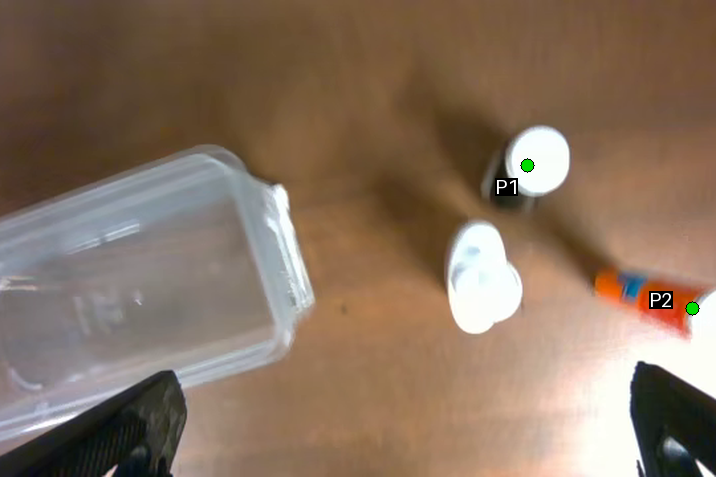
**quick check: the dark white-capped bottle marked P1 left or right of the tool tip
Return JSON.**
{"result": "right"}

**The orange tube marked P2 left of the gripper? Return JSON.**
{"result": false}

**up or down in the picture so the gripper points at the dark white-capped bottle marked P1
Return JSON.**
{"result": "up"}

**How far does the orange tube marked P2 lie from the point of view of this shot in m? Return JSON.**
{"result_m": 0.203}

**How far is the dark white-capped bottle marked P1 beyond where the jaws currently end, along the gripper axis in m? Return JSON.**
{"result_m": 0.148}

